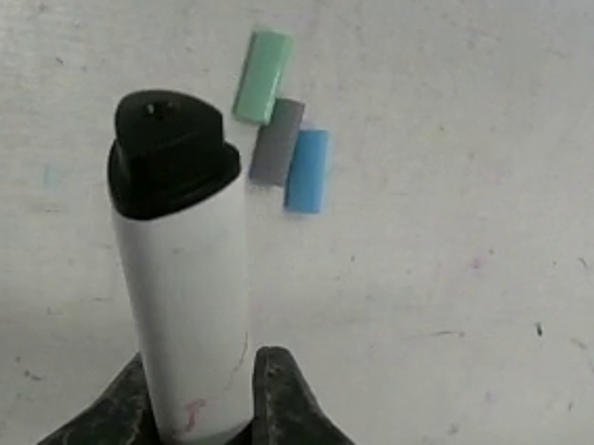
Operator: Any idea how wide the black cap is (centimeters)? Number only.
Robot: 1.3
Operator: camera to the black cap distance pls
[centimeters] Number only.
Robot: 8.5
